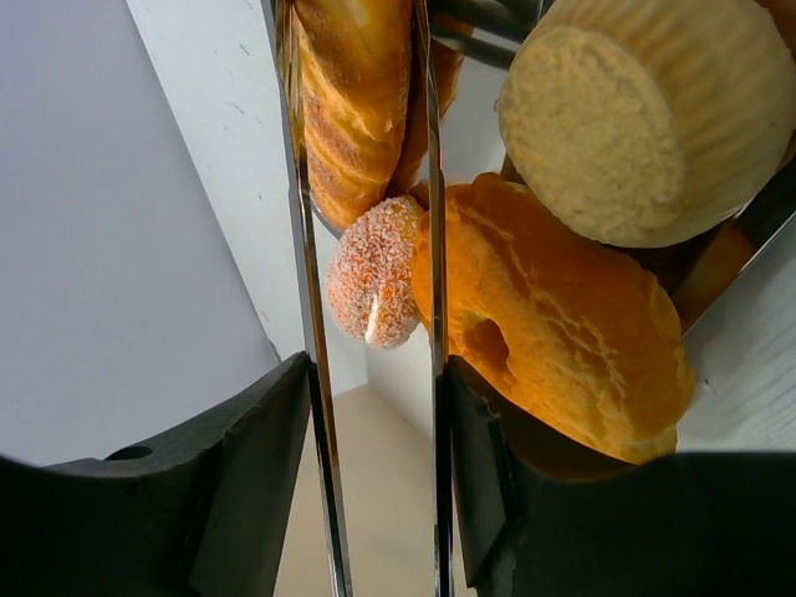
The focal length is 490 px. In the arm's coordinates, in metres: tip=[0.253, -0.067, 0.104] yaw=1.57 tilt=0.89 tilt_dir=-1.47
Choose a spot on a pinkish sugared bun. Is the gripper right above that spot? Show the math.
Pinkish sugared bun: pixel (368, 276)
Spot straight below the gripper: (492, 280)
Gap right in the picture ≈ -0.075 m
Gap up in the picture ≈ -0.073 m
Picture right, in the arm's axes = (cos(yaw), sin(yaw)) = (cos(1.57), sin(1.57)) = (0.001, 1.000)
Picture up, in the arm's axes = (-sin(yaw), cos(yaw)) = (-1.000, 0.001)
Move = gap right × picture right + gap up × picture up = -0.075 × (0.001, 1.000) + (-0.073) × (-1.000, 0.001) = (0.073, -0.075) m
Target = tip + move = (0.253, -0.067) + (0.073, -0.075) = (0.326, -0.142) m
Length of the move = √(0.073² + (-0.075)²) = 0.105 m
Lined up (within 0.02 m)? 0.105 ≥ 0.02, so no
